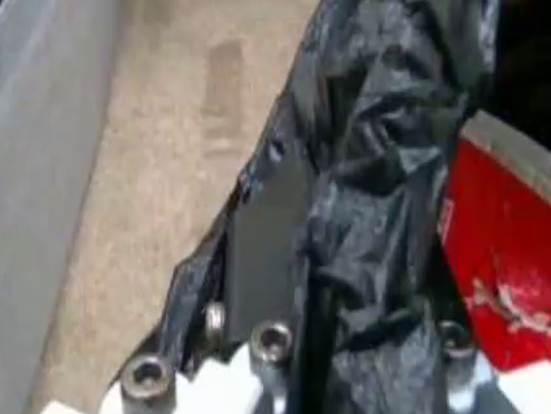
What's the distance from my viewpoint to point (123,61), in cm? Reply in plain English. Point (123,61) has a depth from the camera of 86.5cm.
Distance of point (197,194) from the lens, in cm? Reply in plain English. The distance between the lens and point (197,194) is 68.3cm.
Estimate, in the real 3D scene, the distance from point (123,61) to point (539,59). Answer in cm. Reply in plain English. In the real scene, point (123,61) and point (539,59) are separated by 70.8cm, point to point.
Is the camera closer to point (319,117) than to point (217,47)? Yes
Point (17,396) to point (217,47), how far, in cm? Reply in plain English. The straight-line distance between point (17,396) and point (217,47) is 49.1cm.
